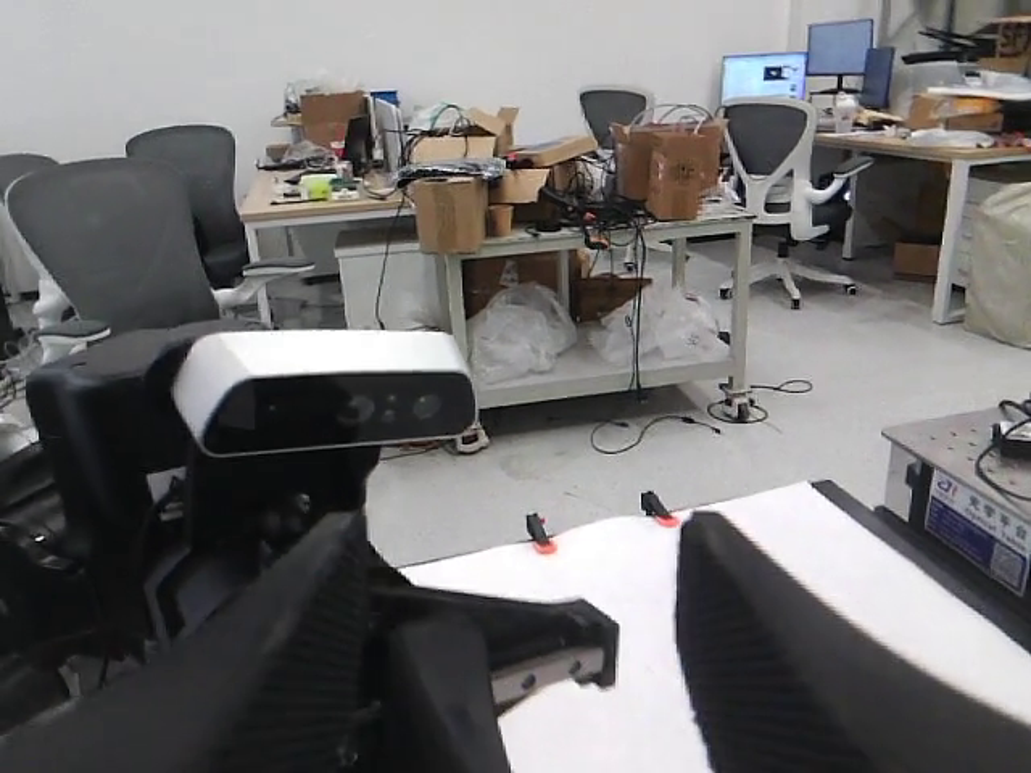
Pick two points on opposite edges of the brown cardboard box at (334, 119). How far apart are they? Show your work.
Real size ≈ 19.2 cm
Opposite edges: (334, 94), (334, 140)
Size in the image = 140 − 94 = 46 px
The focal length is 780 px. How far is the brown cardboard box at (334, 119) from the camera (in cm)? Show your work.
Distance = focal length × real size / size in the image = 780 × 19.2 / 46 = 325.6 cm
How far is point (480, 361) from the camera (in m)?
2.511
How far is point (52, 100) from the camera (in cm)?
324.6
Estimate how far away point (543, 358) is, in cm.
250.4
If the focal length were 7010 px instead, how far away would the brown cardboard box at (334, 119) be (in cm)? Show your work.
Distance = focal length × real size / size in the image = 7010 × 19.2 / 46 = 2925.9 cm
